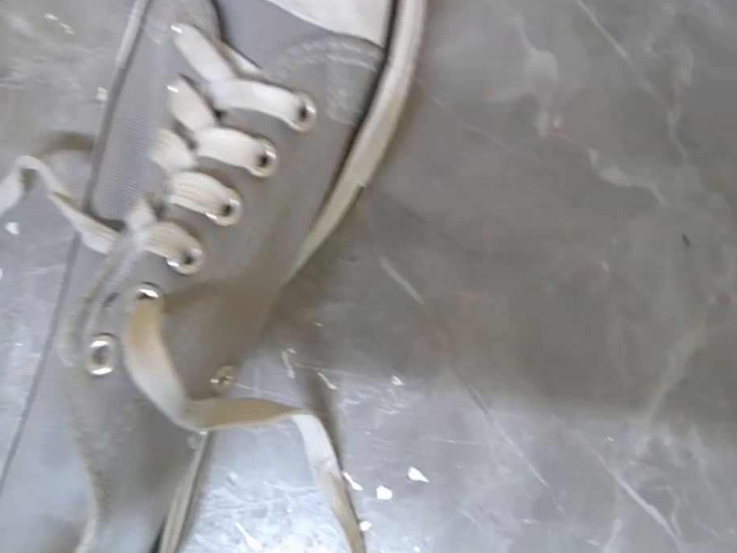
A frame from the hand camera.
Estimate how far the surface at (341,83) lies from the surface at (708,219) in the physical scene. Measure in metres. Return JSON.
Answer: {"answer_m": 0.125}
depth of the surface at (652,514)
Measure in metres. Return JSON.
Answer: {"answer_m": 0.194}
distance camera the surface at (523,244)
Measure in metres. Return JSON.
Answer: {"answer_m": 0.195}
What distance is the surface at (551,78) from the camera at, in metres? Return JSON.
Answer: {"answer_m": 0.197}
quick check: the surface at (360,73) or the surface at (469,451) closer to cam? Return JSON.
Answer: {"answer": "surface at (360,73)"}
